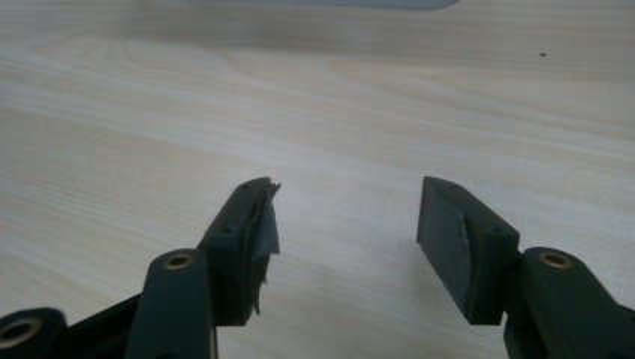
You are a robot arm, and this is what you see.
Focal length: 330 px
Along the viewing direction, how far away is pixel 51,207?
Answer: about 181 mm
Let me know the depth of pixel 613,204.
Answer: about 120 mm
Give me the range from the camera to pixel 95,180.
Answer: about 182 mm
